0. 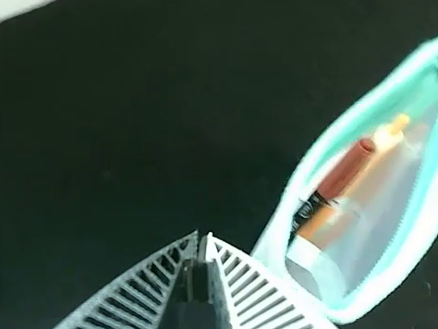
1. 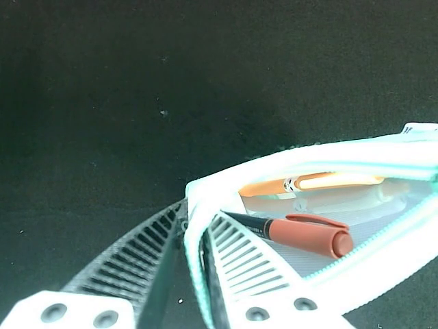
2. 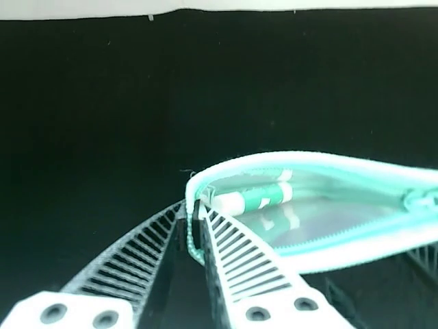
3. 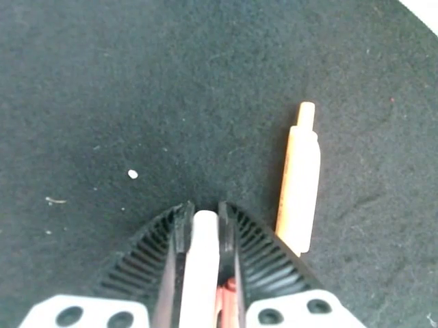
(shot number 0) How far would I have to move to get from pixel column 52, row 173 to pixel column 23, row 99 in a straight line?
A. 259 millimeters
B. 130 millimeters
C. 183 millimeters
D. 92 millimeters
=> D
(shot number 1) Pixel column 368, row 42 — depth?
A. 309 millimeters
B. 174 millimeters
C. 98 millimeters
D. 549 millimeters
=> A
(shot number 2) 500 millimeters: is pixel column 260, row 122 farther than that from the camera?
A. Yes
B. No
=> B
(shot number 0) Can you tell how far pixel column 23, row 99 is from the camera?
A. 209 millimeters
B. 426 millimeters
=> B
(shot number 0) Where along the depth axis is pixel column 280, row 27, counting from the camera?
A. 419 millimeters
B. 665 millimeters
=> A
